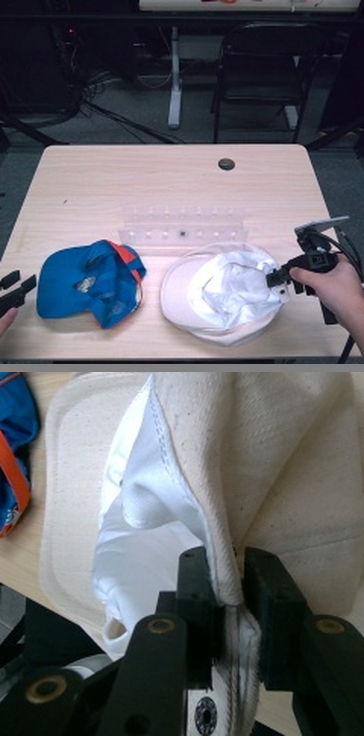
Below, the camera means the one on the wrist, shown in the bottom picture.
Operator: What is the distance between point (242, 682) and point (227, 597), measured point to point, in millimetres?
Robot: roughly 21 millimetres
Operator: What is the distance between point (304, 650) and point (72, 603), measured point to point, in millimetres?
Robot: roughly 276 millimetres
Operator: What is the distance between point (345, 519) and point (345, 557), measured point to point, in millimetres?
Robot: roughly 18 millimetres
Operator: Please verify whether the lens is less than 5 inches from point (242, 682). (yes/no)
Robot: yes
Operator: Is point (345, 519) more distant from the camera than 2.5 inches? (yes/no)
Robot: yes
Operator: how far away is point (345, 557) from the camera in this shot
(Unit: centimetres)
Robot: roughly 13.2 centimetres
